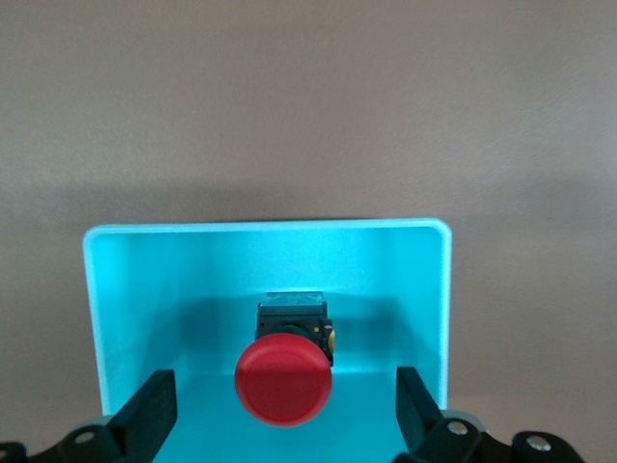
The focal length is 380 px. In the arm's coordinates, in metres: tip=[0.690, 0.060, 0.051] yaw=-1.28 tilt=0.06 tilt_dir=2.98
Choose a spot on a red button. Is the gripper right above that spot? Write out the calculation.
Red button: at (284, 380)
Spot straight below the gripper: (288, 377)
Error right in the picture ≈ 0.001 m
Error up in the picture ≈ 0.008 m
Picture right, in the arm's axes = (cos(yaw), sin(yaw)) = (cos(-1.28), sin(-1.28)) = (0.287, -0.958)
Picture up, in the arm's axes = (-sin(yaw), cos(yaw)) = (0.958, 0.287)
Move = error right × picture right + error up × picture up = 0.001 × (0.287, -0.958) + 0.008 × (0.958, 0.287) = (0.008, 0.001) m
New position = tip + move = (0.690, 0.060) + (0.008, 0.001) = (0.698, 0.061) m
Length of the move = √(0.008² + 0.001²) = 0.008 m
Lined up (within 0.02 m)? 0.008 < 0.02, so yes
